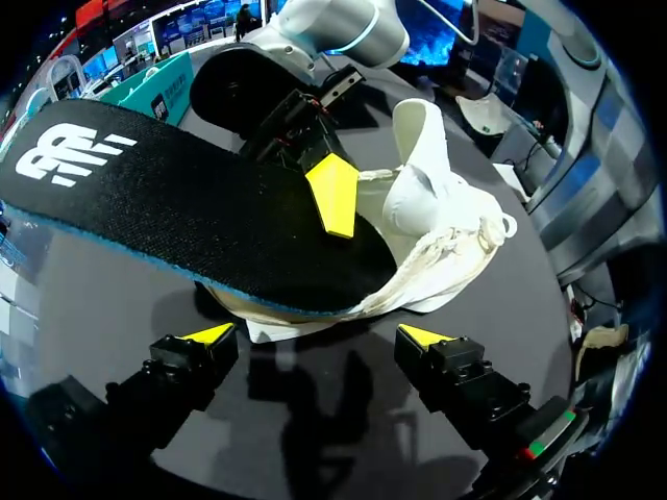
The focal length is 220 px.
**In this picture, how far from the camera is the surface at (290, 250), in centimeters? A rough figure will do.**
Approximately 9 centimeters

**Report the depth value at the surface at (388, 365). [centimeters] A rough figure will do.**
Approximately 17 centimeters

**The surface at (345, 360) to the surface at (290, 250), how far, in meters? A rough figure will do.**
Approximately 0.13 meters

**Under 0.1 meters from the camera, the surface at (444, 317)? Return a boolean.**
False

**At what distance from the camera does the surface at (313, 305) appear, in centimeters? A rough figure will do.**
Approximately 8 centimeters

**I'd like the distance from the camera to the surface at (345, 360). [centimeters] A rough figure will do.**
Approximately 17 centimeters

